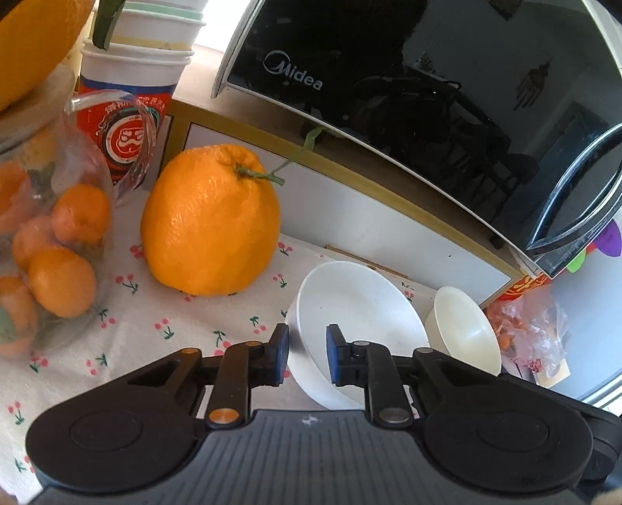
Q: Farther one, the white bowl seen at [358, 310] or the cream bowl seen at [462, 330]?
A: The cream bowl.
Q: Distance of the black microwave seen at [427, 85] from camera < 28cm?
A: Yes.
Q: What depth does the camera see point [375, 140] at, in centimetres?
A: 18.3cm.
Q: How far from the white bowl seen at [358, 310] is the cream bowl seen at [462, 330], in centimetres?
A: 16.6cm.
